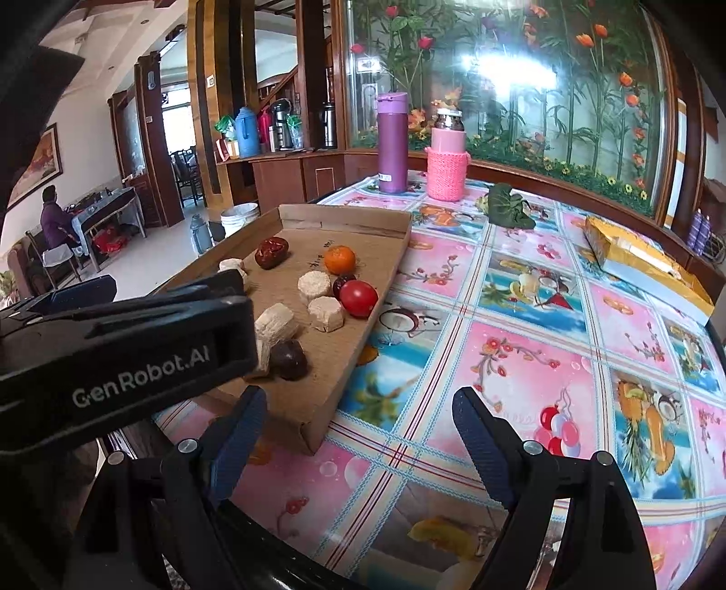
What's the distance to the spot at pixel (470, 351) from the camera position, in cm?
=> 20cm
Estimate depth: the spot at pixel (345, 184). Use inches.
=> 59in
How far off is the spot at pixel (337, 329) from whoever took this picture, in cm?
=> 22cm
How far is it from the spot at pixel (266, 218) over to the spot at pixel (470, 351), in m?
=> 0.32m
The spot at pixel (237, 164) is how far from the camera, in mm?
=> 1791mm
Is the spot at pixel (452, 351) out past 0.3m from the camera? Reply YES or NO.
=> NO
